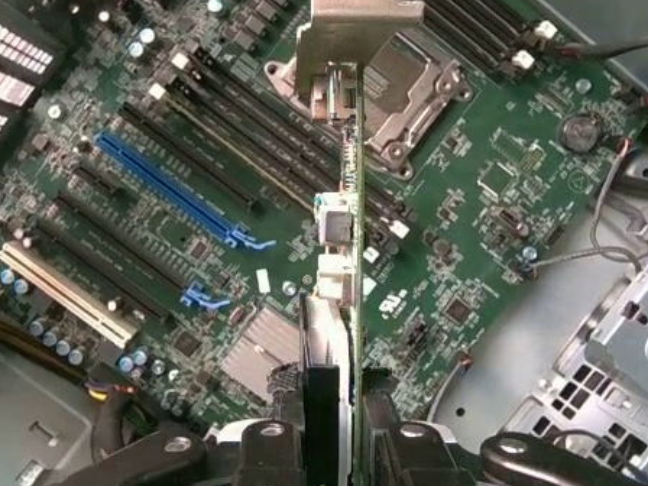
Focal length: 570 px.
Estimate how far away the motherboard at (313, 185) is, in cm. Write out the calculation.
True size ≈ 28.5 cm
Endpoints: (88, 32), (500, 312)
Apparent size = √((500 - 88)² + (312 - 32)²) = 498 px
Distance from the camera = focal length · true size / apparent size = 570 · 28.5 / 498 = 32.6 cm
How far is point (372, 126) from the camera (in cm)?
32.0
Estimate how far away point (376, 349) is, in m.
0.331
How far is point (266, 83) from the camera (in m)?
0.320
